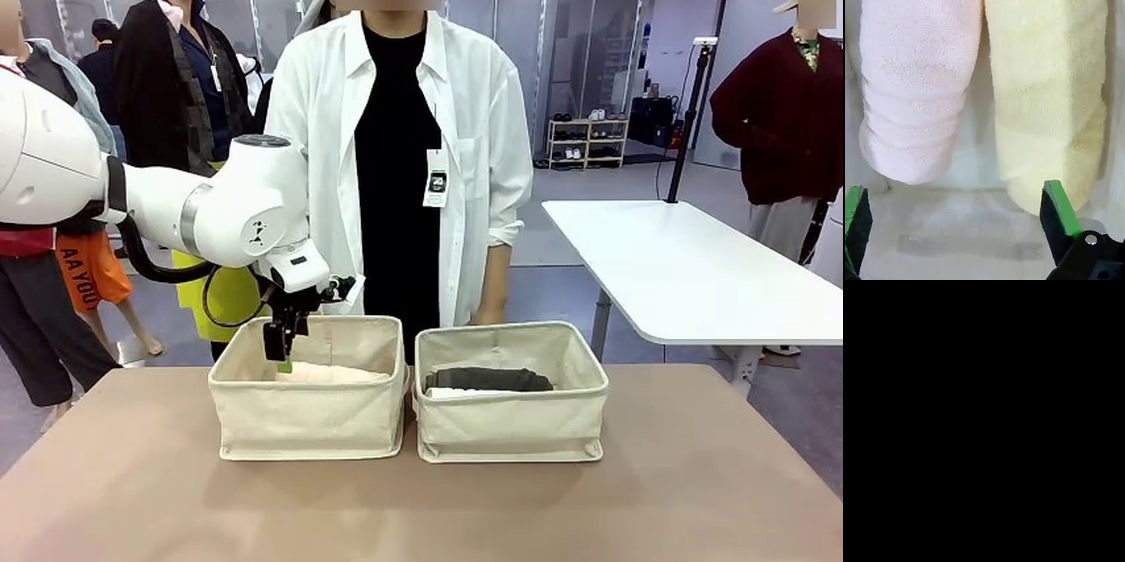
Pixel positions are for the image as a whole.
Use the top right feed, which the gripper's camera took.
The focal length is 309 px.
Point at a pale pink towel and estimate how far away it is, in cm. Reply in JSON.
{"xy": [922, 59], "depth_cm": 18.3}
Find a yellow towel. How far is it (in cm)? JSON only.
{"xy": [1045, 59], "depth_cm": 16.5}
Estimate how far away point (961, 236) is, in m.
0.26
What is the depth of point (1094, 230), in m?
0.10
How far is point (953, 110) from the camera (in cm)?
21.4
